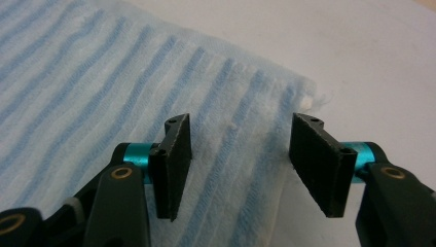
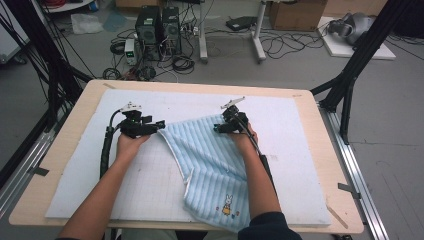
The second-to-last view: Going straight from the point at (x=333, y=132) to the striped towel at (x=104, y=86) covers 5.0 in.
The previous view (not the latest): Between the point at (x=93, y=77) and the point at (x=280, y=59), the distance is 4.3 in.
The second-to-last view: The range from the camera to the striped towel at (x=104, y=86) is 4.9 in.
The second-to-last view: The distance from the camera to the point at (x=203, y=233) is 3.7 in.
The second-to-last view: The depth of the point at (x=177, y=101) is 4.8 in.
